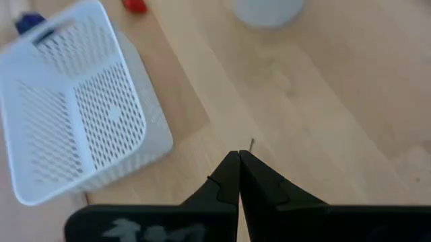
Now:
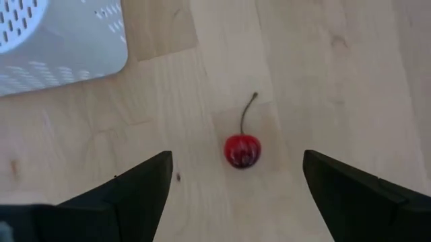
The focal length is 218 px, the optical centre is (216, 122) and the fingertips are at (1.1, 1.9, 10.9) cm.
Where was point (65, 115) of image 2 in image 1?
[145, 186]
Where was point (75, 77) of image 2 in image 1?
[149, 160]
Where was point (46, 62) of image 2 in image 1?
[141, 153]
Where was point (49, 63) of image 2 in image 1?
[141, 153]
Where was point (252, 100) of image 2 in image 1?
[252, 143]
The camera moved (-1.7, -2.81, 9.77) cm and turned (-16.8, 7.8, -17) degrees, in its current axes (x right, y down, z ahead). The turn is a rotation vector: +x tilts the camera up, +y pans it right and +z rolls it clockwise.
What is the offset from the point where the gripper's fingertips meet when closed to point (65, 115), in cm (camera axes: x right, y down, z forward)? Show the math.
In image 1: (145, 186)
Lens distortion: small
Corrected for the turn = (145, 186) rotated by (16.8, -7.8, 17) degrees = (106, 94)
Disparity in x = 106 - 65 = 41 px
Pixels from centre = 106 - 216 = -110 px
Depth = (focal length * move right - pixels from centre * move ahead) / disparity = (218 * (-1.7) - (-110) * 9.77) / 41 = (-370.6 - (-1074.7)) / 41 = 704.1 / 41 = 17.2 cm
Right of the camera = (x - centre x) * depth / focal length = (65 - 216) * 17.2 / 218 = -11.9 cm
Down from the camera = (y - centre y) * depth / focal length = (115 - 122) * 17.2 / 218 = -0.6 cm
Offset = (right, down, depth) - fingertips = (-11.9, -0.6, 17.2) - (1.1, 1.9, 10.9) = (-13.0, -2.5, 6.3) cm
Between the fingers? no
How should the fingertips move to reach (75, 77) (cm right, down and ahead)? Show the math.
In image 1: (149, 160)
Lens distortion: small
Corrected for the turn = (149, 160) rotated by (16.8, -7.8, 17) degrees = (116, 69)
Disparity in x = 116 - 75 = 41 px
Pixels from centre = 116 - 216 = -100 px
Depth = (focal length * move right - pixels from centre * move ahead) / disparity = (218 * (-1.7) - (-100) * 9.77) / 41 = (-370.6 - (-977)) / 41 = 606.4 / 41 = 14.8 cm
Right of the camera = (x - centre x) * depth / focal length = (75 - 216) * 14.8 / 218 = -9.6 cm
Down from the camera = (y - centre y) * depth / focal length = (77 - 122) * 14.8 / 218 = -3.1 cm
Offset = (right, down, depth) - fingertips = (-9.6, -3.1, 14.8) - (1.1, 1.9, 10.9) = (-10.7, -5.0, 3.9) cm
Between the fingers? no
